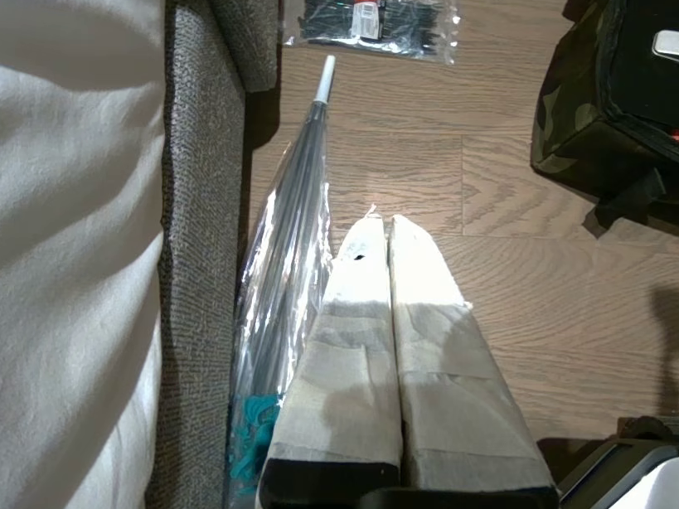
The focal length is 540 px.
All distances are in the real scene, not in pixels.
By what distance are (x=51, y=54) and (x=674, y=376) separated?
2.311ft

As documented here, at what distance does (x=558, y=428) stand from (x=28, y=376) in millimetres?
595

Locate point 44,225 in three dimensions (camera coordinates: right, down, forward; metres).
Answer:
(-0.114, -0.011, 0.204)

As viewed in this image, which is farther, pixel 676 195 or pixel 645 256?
pixel 645 256

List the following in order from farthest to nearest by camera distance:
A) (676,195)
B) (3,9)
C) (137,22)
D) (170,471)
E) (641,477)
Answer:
1. (676,195)
2. (641,477)
3. (170,471)
4. (137,22)
5. (3,9)

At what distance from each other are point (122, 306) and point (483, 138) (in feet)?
1.794

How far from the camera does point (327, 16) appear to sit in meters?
0.723

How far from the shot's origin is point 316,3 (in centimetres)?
72.6

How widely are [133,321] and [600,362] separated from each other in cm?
56.4

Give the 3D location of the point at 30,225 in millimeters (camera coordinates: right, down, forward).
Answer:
(-114, -11, 195)

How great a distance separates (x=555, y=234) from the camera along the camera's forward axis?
2.195 ft

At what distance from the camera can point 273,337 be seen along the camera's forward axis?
58.3 cm

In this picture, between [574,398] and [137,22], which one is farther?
[574,398]

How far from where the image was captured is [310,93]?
0.704 meters

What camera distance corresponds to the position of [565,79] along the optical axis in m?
0.622

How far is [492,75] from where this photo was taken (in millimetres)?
711

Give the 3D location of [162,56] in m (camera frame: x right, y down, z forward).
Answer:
(-0.112, -0.124, 0.334)

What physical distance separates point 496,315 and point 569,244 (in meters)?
0.129

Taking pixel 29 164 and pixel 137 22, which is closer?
pixel 29 164

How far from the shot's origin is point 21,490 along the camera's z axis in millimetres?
181

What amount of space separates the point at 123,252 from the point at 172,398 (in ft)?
0.387

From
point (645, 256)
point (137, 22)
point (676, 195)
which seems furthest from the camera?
point (645, 256)

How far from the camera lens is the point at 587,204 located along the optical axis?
2.223 feet
